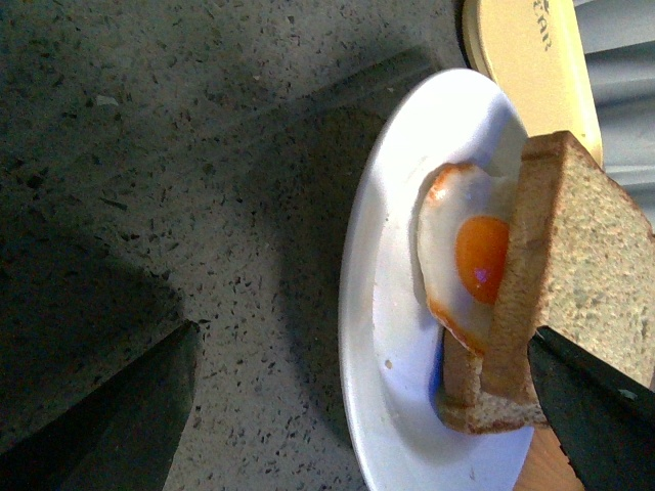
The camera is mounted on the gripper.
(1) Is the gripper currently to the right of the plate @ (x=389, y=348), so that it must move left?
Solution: No.
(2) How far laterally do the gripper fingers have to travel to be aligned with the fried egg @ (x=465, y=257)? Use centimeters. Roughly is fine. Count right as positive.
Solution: +5
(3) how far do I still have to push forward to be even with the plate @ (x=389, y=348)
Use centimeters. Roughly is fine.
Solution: 5
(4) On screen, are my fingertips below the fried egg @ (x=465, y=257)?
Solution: Yes.
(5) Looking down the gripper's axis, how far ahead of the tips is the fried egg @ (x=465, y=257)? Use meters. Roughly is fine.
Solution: 0.08
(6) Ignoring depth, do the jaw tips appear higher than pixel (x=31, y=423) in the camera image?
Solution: Yes.
